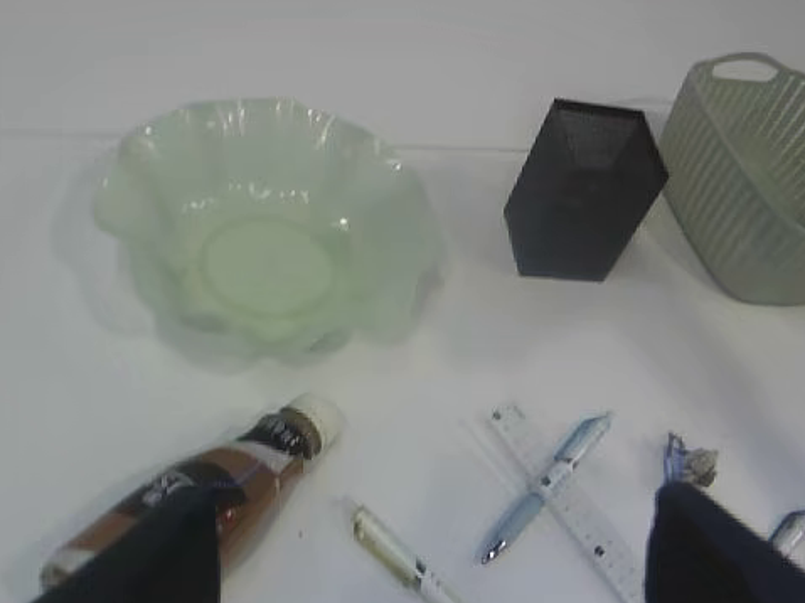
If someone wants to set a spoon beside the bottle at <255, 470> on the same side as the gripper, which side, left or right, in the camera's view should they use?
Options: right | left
right
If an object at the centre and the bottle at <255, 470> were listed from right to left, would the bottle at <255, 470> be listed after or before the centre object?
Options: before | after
after
